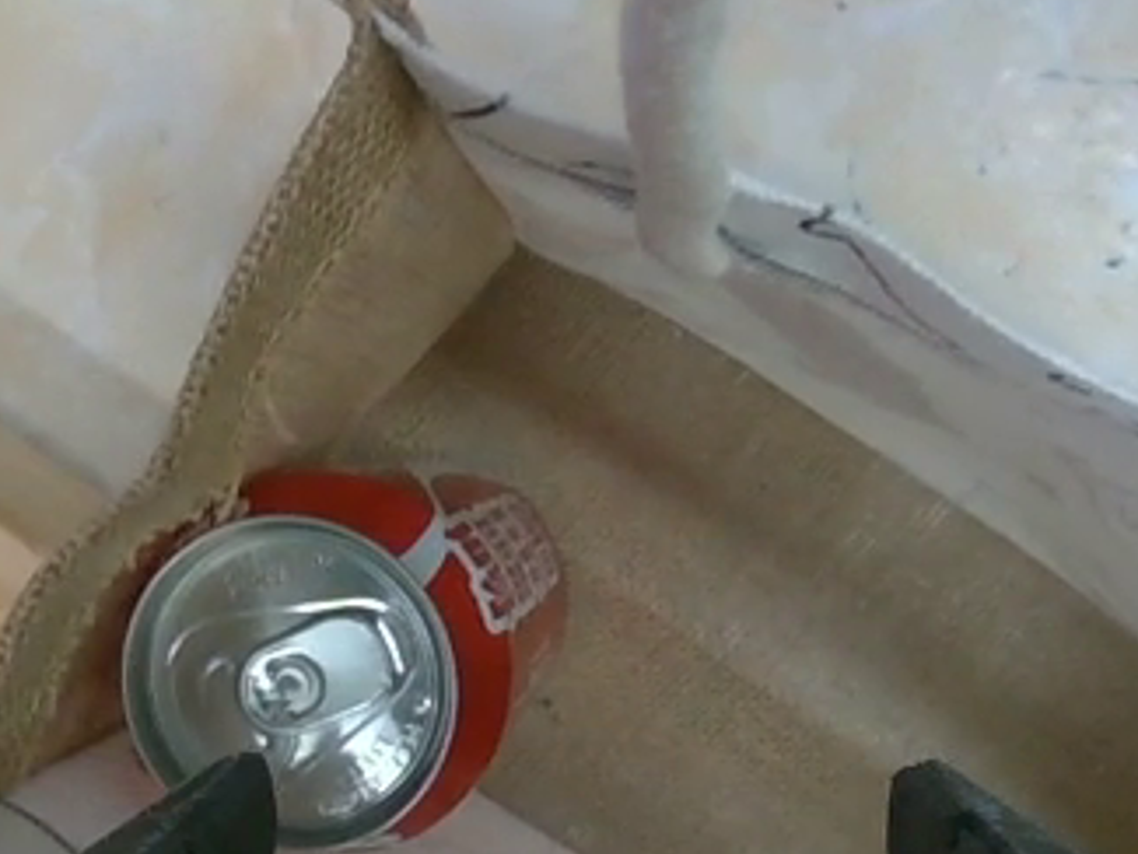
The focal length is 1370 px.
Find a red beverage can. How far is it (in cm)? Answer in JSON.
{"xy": [358, 631], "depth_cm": 21.0}
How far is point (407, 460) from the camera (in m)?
0.318
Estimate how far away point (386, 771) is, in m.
0.214
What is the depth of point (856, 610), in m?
0.314
